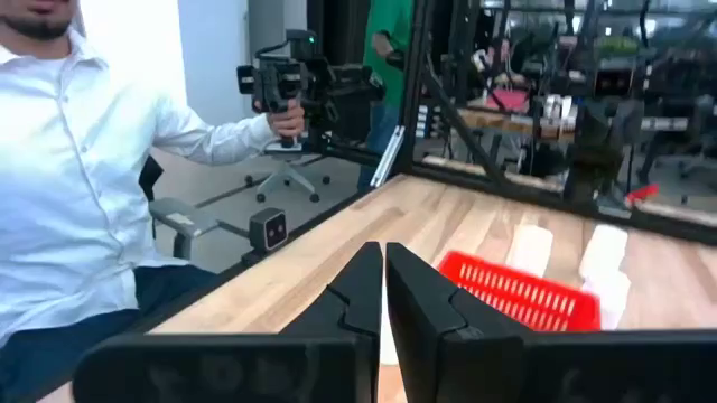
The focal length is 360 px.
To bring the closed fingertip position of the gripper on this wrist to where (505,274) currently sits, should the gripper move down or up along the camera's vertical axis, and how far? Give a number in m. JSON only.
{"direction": "down", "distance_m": 0.061}

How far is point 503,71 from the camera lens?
226.4 cm

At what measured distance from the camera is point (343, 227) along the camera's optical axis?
1.904ft

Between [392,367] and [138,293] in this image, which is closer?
[392,367]

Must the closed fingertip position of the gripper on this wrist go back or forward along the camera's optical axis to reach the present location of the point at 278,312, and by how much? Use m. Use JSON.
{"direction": "forward", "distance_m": 0.280}

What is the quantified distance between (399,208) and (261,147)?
0.386 metres

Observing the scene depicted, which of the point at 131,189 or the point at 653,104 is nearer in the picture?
the point at 653,104

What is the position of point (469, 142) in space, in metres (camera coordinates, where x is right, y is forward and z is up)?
(0.231, 0.741, 0.119)

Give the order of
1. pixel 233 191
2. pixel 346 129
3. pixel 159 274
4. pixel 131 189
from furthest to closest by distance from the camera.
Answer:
pixel 233 191 > pixel 346 129 > pixel 159 274 > pixel 131 189

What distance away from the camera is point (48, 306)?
2.160 feet

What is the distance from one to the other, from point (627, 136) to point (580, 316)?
0.286 metres

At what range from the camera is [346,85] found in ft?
3.193

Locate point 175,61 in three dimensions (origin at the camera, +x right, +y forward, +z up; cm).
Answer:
(-139.7, 279.6, 108.2)

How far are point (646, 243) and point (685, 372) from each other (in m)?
0.708

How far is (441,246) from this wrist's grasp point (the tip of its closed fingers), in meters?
0.453

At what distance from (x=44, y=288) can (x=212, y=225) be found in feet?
1.320

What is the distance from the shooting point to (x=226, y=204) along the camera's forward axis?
2.651 m

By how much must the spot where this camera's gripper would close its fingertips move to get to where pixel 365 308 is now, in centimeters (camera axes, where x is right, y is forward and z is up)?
(-0.9, -4.3, -0.1)

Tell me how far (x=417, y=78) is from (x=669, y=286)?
1.781 ft

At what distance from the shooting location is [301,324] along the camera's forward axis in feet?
0.204

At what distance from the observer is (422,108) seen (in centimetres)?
84.6

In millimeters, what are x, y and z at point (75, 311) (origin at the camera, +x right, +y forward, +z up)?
(-529, 680, -209)

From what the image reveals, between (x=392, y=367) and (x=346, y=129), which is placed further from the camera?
(x=346, y=129)

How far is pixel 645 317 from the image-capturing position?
420mm

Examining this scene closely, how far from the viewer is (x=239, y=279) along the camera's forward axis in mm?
439

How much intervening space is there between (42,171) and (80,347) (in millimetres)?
310

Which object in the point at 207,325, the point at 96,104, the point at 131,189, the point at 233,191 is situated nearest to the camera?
the point at 207,325
